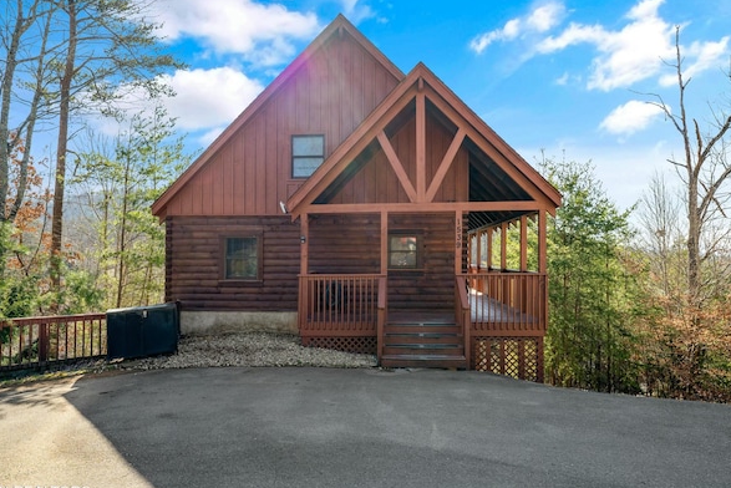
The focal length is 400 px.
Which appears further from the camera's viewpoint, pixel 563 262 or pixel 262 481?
pixel 563 262

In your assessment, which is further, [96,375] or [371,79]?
[371,79]

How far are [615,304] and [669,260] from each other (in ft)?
8.39

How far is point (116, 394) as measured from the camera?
686cm

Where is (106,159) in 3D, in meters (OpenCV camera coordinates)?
(-11.32, -3.68, 17.76)

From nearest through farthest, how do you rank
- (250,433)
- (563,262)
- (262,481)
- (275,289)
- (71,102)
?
(262,481) → (250,433) → (275,289) → (563,262) → (71,102)

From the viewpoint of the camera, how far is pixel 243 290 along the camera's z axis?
1217 cm

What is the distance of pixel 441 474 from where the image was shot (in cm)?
387

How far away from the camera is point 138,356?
9.04 m

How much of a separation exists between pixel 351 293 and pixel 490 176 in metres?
5.03

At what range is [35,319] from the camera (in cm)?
853

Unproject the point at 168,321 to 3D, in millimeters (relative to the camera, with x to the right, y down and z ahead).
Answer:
(-4568, 1809, 9333)

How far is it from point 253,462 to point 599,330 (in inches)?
567

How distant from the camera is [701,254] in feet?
45.8

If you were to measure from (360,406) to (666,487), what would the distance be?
3.74 m

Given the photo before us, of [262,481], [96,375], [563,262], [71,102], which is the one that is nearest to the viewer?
[262,481]

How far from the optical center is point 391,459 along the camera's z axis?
4.21 metres

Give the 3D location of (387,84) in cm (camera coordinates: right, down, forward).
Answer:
(72, -507, 1264)

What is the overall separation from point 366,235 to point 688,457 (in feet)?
29.2

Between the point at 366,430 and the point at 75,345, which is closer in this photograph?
the point at 366,430

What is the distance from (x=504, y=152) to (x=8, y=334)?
37.7 feet

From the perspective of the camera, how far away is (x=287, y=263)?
40.0 feet

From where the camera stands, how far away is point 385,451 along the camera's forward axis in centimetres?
442
